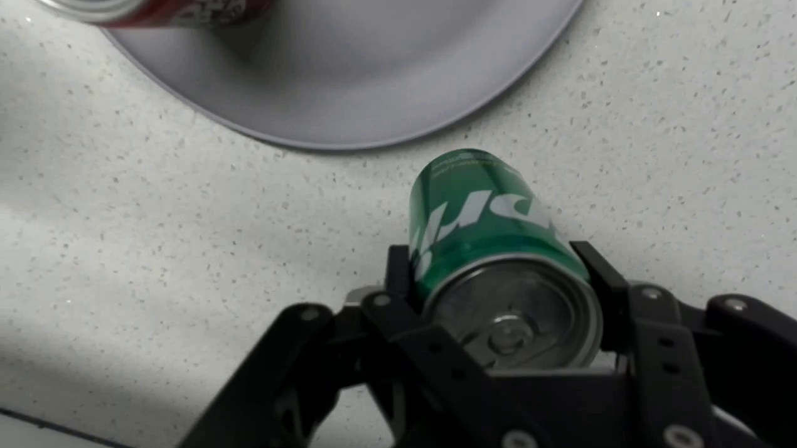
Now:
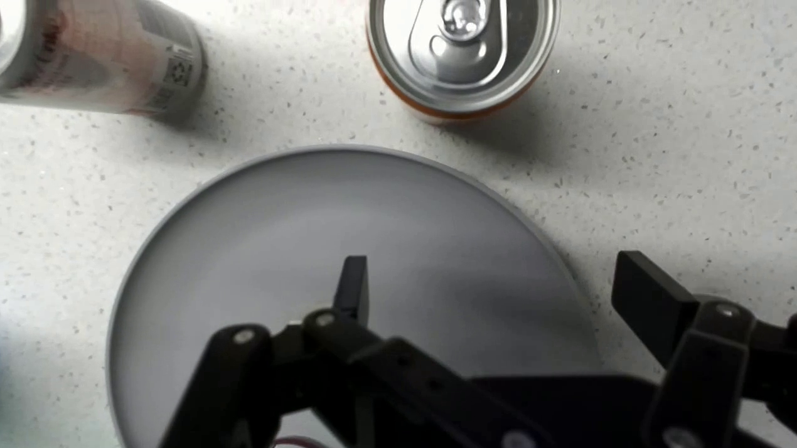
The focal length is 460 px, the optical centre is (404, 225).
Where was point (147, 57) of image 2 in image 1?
out of view
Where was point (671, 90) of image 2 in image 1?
out of view
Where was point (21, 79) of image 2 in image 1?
moved
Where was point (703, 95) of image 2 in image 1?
out of view
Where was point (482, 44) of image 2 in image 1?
out of view
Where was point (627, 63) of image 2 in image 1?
out of view
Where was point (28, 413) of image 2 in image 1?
out of view
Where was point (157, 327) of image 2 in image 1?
out of view
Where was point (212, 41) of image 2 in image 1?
out of view
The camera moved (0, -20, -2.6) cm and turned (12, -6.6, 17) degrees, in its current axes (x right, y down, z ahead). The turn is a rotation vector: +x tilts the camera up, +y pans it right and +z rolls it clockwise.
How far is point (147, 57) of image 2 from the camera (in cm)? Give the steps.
In image 1: out of view, so can't triangulate
Estimated depth: about 18.6 cm
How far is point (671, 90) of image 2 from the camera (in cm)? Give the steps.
In image 1: out of view, so can't triangulate
Estimated depth: about 23.0 cm
